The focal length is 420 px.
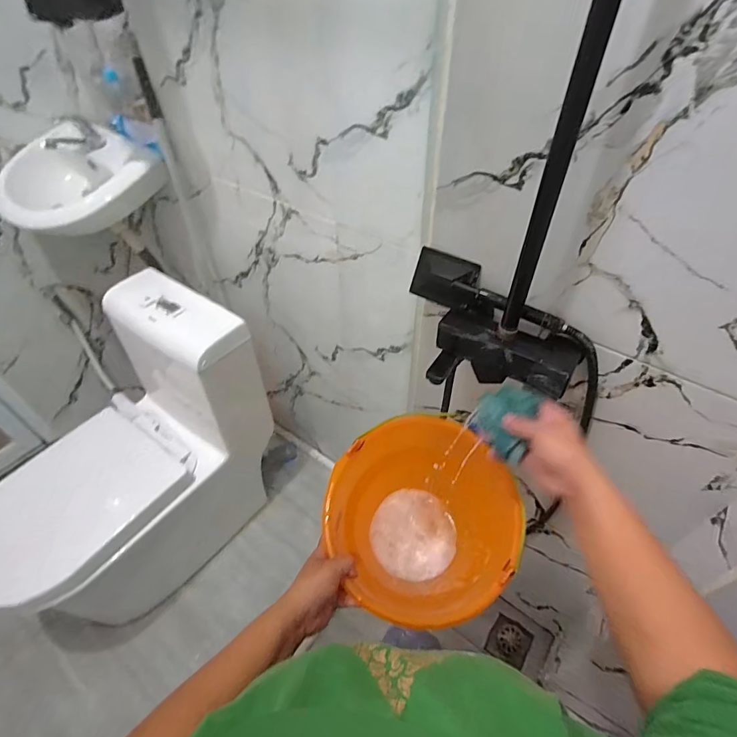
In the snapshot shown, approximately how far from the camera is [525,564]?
4.063ft

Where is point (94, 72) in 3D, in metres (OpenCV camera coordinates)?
(-0.702, -0.764, 1.094)

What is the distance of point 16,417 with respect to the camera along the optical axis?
152.9 cm

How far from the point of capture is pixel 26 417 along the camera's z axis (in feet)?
5.07

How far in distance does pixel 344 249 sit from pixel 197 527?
0.88 m

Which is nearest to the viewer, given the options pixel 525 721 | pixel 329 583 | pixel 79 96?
pixel 525 721

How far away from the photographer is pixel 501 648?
1.22 meters

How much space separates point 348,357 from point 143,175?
681mm

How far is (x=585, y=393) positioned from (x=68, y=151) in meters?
1.38

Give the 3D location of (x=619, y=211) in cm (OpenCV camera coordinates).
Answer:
(29.0, -18.2, 47.2)

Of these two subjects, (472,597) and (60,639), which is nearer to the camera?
(472,597)

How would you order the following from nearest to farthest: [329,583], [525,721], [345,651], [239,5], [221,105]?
[525,721] → [345,651] → [329,583] → [239,5] → [221,105]

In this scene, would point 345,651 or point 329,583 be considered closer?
point 345,651

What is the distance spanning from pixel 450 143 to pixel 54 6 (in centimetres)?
73.1

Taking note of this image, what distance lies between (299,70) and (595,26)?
0.49 meters

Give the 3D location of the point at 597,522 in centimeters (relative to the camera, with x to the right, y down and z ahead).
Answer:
(21.9, 14.6, 39.7)

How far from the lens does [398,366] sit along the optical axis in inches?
38.22

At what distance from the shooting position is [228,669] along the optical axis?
425 mm

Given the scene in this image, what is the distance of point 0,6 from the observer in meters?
1.05

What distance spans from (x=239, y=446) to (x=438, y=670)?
38.40 inches

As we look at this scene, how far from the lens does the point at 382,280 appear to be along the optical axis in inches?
33.23

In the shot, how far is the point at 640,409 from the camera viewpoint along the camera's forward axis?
0.60m

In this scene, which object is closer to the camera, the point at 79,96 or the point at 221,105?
the point at 221,105
